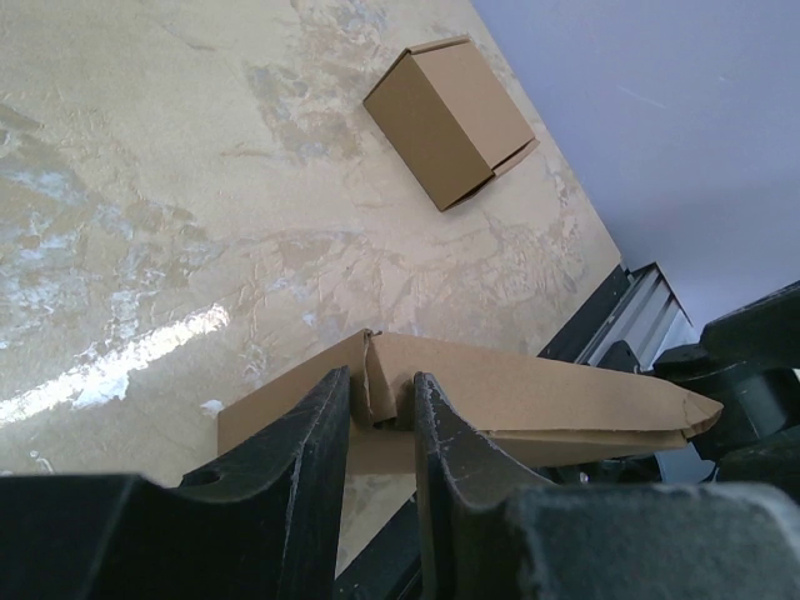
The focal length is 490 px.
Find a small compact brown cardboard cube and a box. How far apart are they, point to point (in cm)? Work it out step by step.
Small compact brown cardboard cube: pixel (440, 105), depth: about 36.0 cm
Box: pixel (554, 413), depth: about 18.5 cm
Gap in the image plane: about 19.1 cm
Depth gap = 36.0 - 18.5 = 17.5 cm
Straight-line distance = sqrt(gap in the image plane^2 + depth gap^2) = sqrt(19.1^2 + 17.5^2) = 25.9 cm
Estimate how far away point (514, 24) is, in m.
0.625
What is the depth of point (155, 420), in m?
0.222
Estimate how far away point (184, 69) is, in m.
0.299
